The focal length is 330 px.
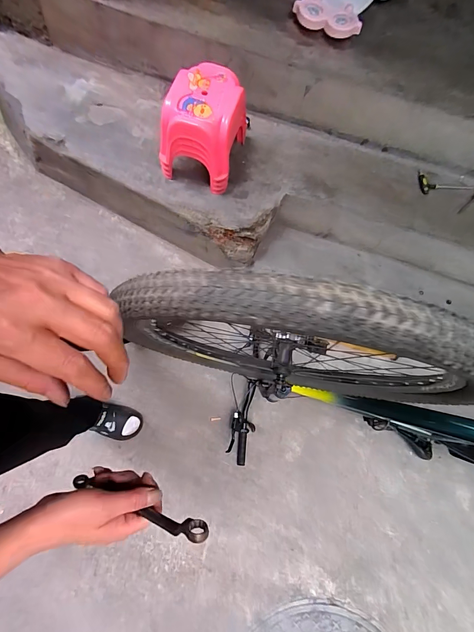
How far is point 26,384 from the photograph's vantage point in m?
0.233

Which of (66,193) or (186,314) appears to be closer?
(186,314)

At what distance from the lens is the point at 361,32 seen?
1198 mm

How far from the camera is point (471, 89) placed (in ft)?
3.730

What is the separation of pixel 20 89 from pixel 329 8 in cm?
112.7

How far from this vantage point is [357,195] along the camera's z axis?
3.987ft

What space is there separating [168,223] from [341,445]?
43.14 inches

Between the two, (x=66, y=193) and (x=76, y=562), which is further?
(x=66, y=193)

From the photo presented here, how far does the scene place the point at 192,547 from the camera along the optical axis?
1.087m

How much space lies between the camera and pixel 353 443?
4.117 ft

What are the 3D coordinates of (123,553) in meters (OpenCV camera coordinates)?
(-0.377, 0.788, 1.020)

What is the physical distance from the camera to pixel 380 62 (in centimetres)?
120.1

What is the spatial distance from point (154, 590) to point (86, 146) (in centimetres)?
157.9

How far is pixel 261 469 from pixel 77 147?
4.505ft

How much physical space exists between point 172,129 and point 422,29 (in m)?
0.985

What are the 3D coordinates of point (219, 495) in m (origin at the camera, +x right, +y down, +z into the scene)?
(-0.067, 0.672, 1.175)

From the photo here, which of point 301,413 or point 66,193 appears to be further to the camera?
point 66,193

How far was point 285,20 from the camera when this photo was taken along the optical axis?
3.925 feet

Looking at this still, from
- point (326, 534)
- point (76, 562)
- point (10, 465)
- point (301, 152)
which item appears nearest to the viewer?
point (10, 465)

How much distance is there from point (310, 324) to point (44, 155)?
138.6cm

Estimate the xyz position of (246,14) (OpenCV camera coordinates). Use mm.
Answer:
(29, -1016, 1166)

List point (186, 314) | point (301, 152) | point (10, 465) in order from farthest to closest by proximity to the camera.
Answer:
point (301, 152) → point (10, 465) → point (186, 314)

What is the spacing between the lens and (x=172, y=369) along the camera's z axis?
1281 millimetres
